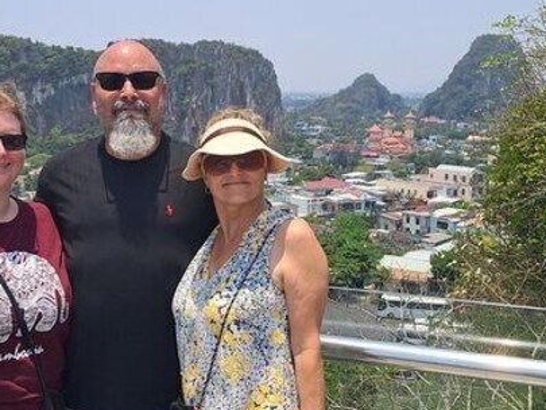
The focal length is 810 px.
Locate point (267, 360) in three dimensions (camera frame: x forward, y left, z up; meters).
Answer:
(1.63, 0.01, -0.32)

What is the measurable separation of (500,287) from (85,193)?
16178 millimetres

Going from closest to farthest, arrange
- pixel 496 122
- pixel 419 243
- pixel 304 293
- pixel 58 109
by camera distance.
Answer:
1. pixel 304 293
2. pixel 496 122
3. pixel 419 243
4. pixel 58 109

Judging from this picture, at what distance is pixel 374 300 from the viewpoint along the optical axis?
6.62ft

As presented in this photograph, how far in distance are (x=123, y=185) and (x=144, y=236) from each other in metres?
0.14

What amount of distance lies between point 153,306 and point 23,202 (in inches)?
15.0

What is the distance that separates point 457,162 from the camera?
71.2 meters

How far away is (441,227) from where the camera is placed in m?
55.2

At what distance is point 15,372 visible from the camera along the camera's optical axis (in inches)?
65.4

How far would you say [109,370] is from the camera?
5.86ft

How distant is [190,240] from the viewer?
6.01ft

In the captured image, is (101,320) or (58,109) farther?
(58,109)

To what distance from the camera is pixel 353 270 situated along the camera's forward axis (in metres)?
29.3

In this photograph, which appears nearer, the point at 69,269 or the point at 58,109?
the point at 69,269

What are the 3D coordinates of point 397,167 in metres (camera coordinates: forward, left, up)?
(79.74, -12.07, 3.58)

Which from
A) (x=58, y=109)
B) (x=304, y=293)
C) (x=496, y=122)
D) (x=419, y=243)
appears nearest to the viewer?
(x=304, y=293)

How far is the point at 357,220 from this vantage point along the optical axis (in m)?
48.2

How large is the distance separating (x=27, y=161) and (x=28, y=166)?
0.41 ft

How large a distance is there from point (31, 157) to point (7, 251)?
339mm

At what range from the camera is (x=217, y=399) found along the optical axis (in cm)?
164

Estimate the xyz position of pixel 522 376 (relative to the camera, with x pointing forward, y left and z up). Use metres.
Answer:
(1.74, -0.53, -0.37)

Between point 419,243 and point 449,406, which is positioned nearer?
point 449,406

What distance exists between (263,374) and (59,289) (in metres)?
0.48
